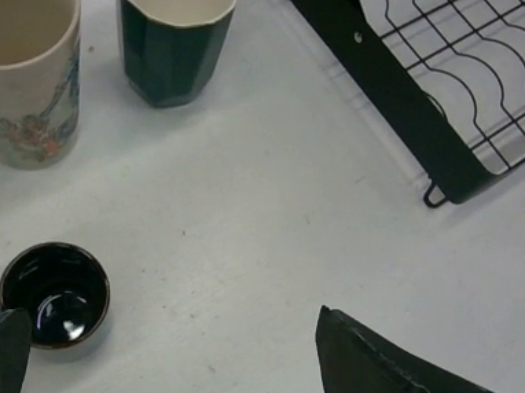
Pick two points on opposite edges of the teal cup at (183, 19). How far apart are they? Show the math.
Real span ≈ 7.5 cm
Edge pixels: (118, 19), (231, 19)
Span in pixels = 231 − 118 = 113 px
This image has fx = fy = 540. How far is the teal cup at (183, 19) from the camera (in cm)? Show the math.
Depth = focal length × real span ÷ span in pixels = 540 × 7.5 ÷ 113 = 35.8 cm
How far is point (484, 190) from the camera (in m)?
0.42
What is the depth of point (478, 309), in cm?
42.7
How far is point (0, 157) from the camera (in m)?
0.39
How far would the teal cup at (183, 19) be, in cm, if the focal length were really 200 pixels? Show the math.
Depth = focal length × real span ÷ span in pixels = 200 × 7.5 ÷ 113 = 13.3 cm
